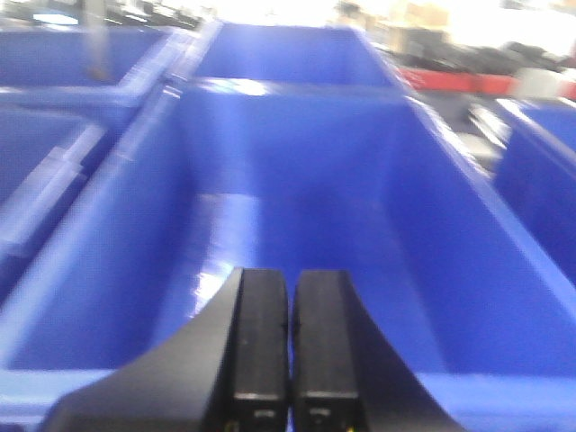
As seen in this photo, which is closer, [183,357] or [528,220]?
[183,357]

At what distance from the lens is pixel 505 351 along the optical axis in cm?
34.3

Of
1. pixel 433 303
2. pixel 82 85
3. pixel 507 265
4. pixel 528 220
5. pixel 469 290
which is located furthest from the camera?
pixel 82 85

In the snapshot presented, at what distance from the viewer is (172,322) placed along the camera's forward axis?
0.456m

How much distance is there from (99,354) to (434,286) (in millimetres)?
331

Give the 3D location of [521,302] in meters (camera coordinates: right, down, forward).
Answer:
(0.179, 0.078, 0.328)

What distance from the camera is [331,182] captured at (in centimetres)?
66.3

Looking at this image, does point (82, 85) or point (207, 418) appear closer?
point (207, 418)

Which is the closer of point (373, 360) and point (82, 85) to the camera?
point (373, 360)

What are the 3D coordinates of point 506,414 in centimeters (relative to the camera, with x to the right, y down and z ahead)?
(11.5, 10.9, 22.4)

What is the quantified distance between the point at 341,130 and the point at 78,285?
41.5cm

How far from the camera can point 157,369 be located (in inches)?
2.86

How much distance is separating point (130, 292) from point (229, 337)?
367 mm

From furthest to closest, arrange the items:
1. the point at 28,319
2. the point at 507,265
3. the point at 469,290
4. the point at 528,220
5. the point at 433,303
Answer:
the point at 528,220 > the point at 433,303 > the point at 469,290 > the point at 507,265 > the point at 28,319

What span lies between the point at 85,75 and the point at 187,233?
0.395 meters

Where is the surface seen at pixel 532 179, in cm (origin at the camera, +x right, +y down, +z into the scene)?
(30.7, -2.0, 54.0)

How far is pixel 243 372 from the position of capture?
0.085m

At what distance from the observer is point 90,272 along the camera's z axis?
0.335 m

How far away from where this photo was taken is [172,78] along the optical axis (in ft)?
2.039

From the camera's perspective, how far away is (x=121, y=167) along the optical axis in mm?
401

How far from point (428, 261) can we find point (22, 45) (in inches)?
29.56

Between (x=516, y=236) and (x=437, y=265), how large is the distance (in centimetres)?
13.1

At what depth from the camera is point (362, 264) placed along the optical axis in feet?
1.829
